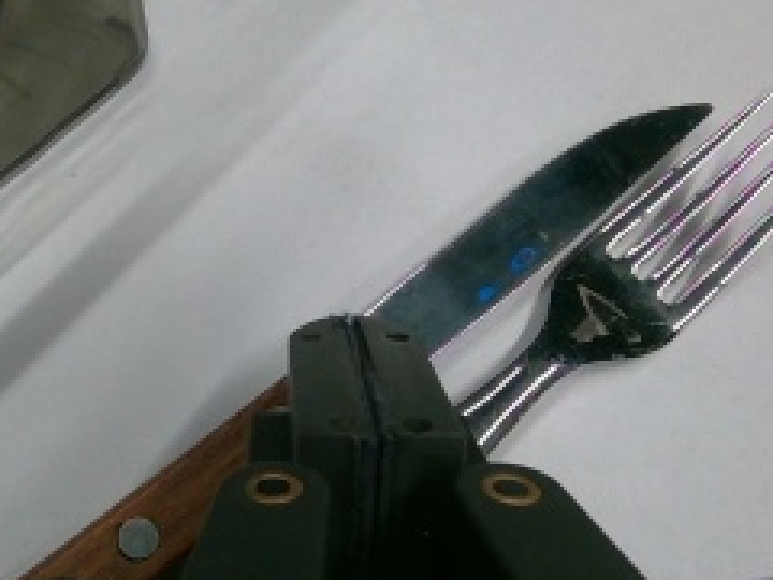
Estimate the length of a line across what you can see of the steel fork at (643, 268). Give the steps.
Physical size ≈ 2.4 cm
Edge pixels: (601, 226), (692, 317)
Size in pixels = √((692 - 601)² + (317 - 226)²) = 129 px
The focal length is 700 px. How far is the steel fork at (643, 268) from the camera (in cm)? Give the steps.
Distance from the camera = focal length × physical size / size in pixels = 700 × 2.4 / 129 = 13.0 cm
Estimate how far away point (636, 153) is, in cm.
14.9
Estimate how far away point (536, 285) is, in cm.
13.5
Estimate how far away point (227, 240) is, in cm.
13.6
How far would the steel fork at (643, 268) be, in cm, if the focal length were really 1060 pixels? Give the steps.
Distance from the camera = focal length × physical size / size in pixels = 1060 × 2.4 / 129 = 19.7 cm
